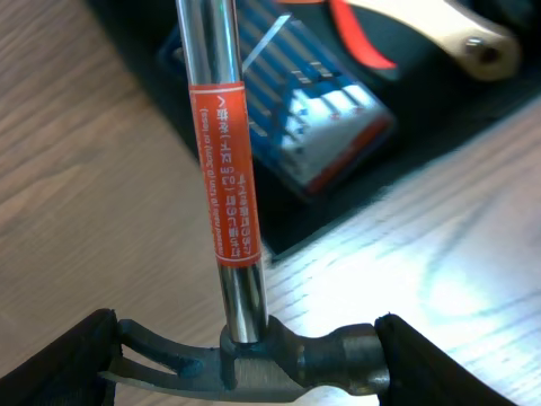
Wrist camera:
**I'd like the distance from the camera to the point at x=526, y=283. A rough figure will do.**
25 cm

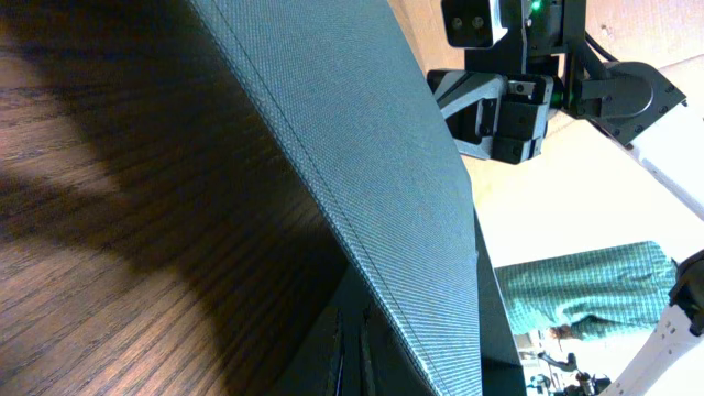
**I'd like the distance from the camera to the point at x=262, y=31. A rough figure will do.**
7 cm

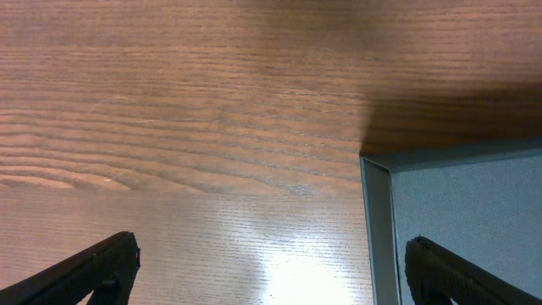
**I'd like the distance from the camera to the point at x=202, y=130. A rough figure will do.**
27 cm

